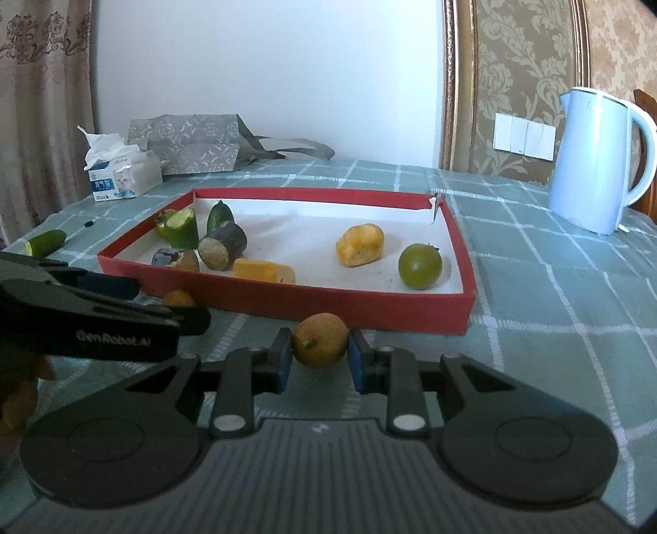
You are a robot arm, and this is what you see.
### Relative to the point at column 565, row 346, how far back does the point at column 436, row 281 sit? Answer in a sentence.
The point at column 436, row 281 is farther by 7.6 centimeters.

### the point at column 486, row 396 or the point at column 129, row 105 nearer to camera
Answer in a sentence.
The point at column 486, row 396 is nearer.

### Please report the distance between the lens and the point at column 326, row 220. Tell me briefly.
Roughly 35.3 centimeters.

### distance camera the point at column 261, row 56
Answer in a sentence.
I'd estimate 71.5 centimeters.

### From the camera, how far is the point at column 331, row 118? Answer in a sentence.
The camera is 76.7 centimeters from the point at column 331, row 118.

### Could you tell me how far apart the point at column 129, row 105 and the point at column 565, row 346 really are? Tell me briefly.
Straight line: 130.0 centimeters.

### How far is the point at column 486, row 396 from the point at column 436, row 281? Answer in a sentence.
That's roughly 19.4 centimeters.

